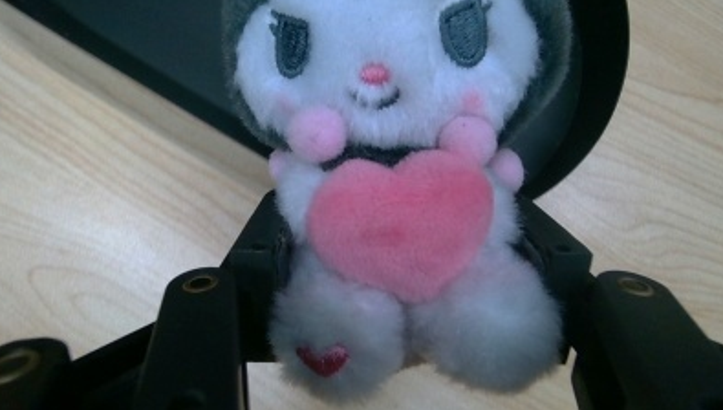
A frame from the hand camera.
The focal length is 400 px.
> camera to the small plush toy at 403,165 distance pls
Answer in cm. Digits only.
7.4
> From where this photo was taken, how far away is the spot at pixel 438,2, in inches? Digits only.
2.8
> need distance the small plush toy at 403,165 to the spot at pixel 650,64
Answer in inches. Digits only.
7.1
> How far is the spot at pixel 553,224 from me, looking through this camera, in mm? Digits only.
87
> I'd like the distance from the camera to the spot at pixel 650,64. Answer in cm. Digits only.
18.5
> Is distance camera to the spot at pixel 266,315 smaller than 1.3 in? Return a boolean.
False
